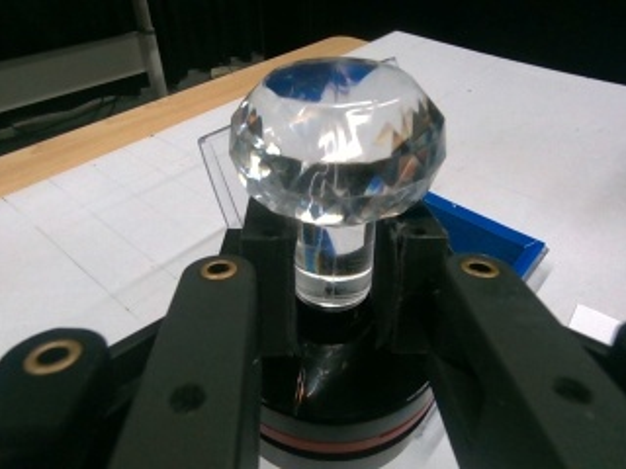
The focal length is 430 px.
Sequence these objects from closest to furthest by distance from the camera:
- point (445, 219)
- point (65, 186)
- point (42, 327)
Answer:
point (42, 327) < point (445, 219) < point (65, 186)

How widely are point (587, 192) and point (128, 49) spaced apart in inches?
67.85

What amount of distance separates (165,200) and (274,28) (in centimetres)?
127.6

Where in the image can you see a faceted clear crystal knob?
[335, 137]

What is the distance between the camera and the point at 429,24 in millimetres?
1146

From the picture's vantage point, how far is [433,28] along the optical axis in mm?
1141

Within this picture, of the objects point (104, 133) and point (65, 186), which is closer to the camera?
point (65, 186)

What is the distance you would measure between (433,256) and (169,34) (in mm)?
2235

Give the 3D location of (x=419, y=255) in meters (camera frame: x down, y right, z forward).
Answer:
(0.004, 0.022, 0.087)

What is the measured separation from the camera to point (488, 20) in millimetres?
1026

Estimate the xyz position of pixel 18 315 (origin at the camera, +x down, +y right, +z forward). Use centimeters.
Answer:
(4.1, -15.0, 21.1)

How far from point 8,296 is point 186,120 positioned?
24.0 centimetres

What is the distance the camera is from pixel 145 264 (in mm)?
242

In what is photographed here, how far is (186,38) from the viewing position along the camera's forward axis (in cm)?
206.6

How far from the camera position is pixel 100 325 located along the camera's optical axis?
209 mm

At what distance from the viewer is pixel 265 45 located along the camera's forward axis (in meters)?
1.413

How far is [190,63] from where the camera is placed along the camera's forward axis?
84.90 inches

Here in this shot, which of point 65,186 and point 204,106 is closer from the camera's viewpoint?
point 65,186
